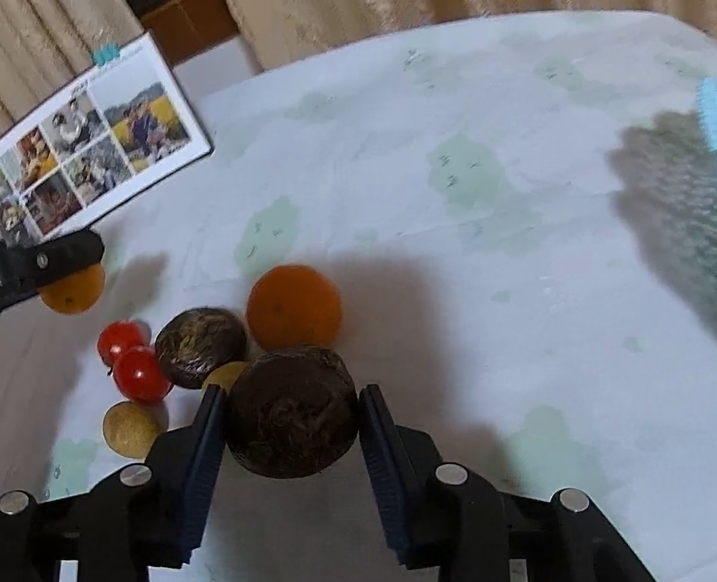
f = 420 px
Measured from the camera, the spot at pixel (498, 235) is 0.190 meters away.
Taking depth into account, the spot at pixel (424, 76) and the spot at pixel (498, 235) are 0.218 meters apart.
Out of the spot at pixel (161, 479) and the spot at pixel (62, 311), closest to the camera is the spot at pixel (161, 479).
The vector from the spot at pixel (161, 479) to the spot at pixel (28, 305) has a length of 0.342 meters.
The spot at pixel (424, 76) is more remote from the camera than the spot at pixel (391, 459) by 0.248 meters.
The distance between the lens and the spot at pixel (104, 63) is 0.302 meters.
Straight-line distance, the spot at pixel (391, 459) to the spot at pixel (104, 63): 0.415 meters.
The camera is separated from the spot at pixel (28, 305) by 0.296 meters.
